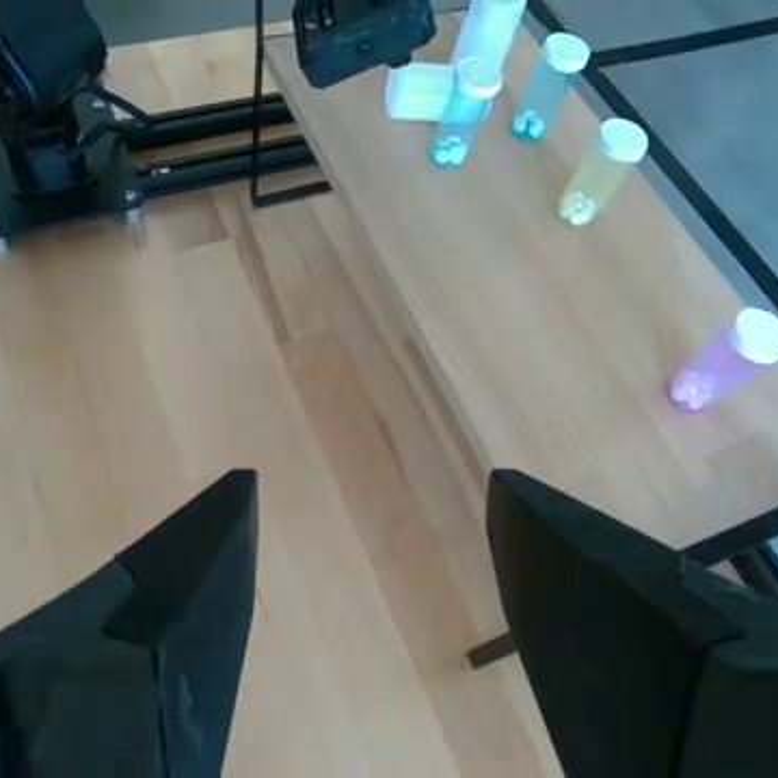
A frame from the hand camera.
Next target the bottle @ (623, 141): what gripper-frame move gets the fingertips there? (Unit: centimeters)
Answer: 16.0cm to the right, 4.8cm up, 29.1cm forward
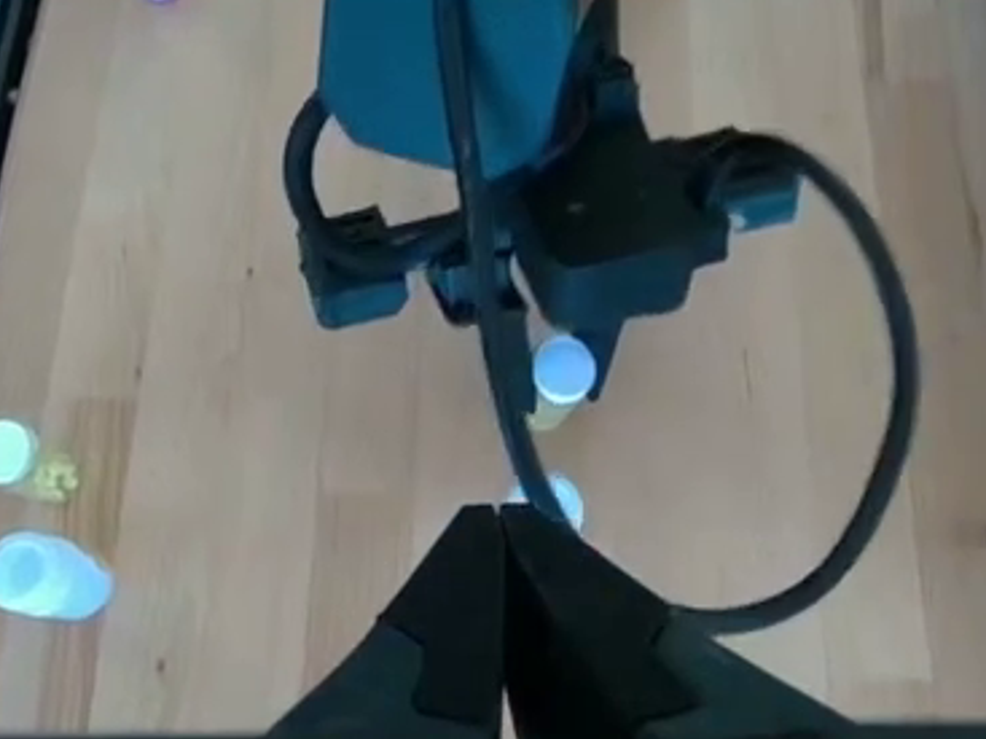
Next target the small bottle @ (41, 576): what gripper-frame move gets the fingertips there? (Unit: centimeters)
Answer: 16.7cm to the left, 13.7cm down, 20.3cm forward
